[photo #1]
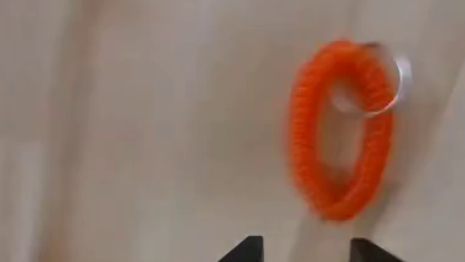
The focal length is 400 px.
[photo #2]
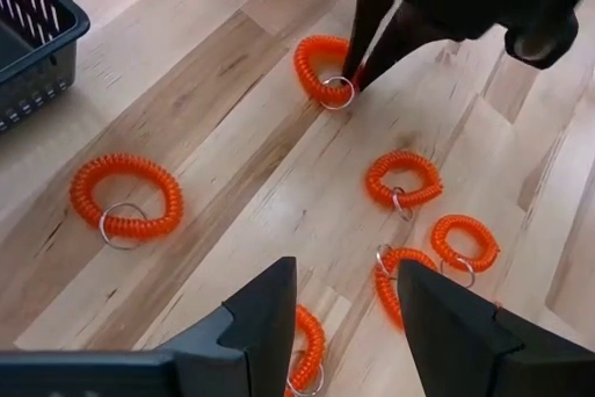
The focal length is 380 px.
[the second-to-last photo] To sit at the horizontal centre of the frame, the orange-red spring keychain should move left.
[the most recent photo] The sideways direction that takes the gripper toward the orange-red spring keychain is left.
